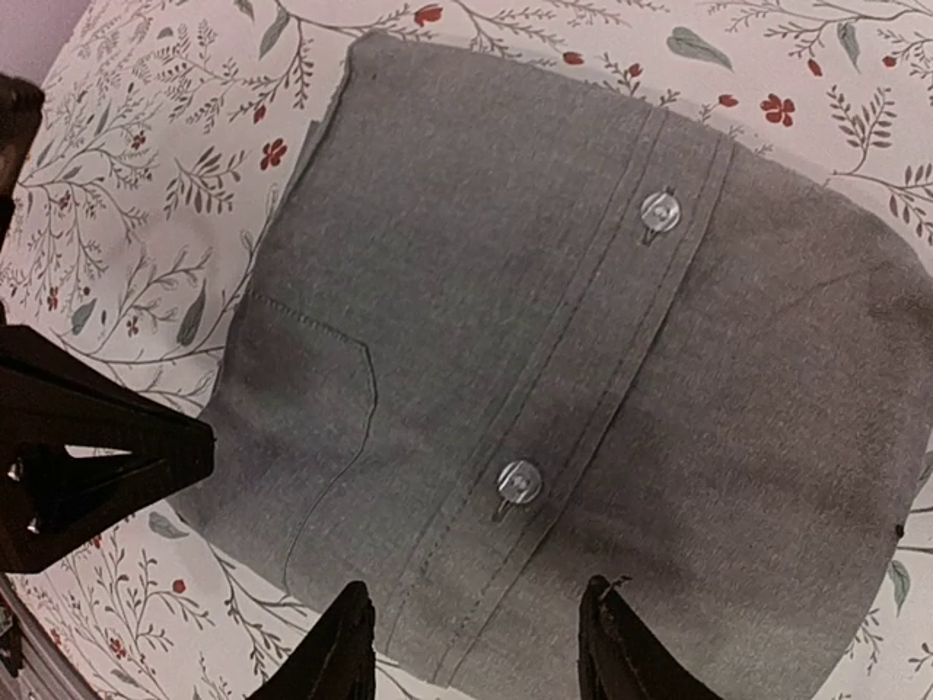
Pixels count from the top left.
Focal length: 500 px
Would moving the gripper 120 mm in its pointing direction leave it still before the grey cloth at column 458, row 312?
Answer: no
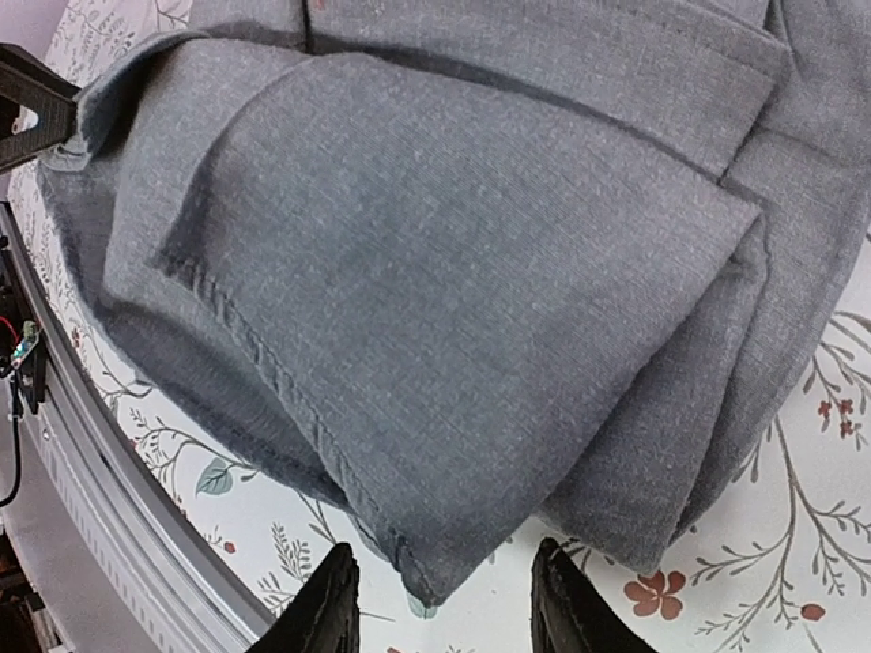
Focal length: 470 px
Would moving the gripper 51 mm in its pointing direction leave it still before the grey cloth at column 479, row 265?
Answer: no
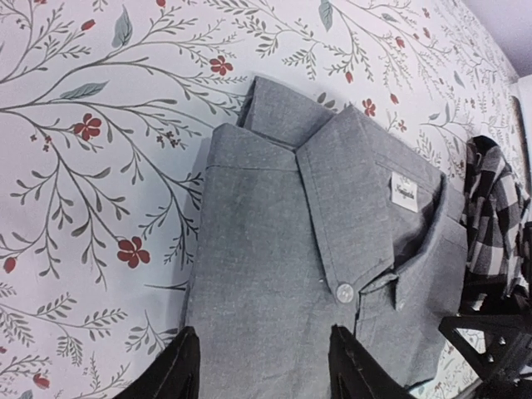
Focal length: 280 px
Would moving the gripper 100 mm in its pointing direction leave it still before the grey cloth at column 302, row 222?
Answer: no
